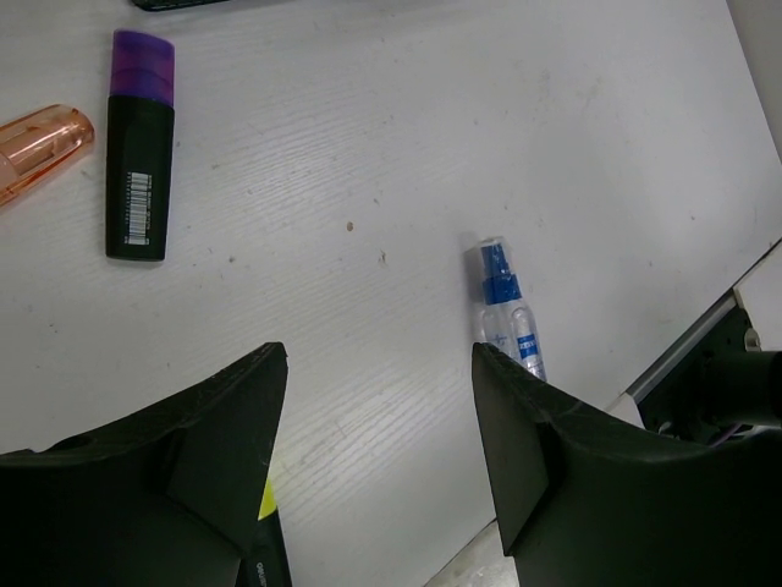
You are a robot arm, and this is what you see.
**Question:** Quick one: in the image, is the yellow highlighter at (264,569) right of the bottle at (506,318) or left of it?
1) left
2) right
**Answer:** 1

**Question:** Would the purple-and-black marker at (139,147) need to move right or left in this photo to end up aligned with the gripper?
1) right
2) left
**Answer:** 1

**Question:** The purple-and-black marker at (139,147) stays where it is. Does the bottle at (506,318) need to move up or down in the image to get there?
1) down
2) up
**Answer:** 2

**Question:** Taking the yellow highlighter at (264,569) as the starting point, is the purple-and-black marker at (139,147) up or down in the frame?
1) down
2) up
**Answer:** 2

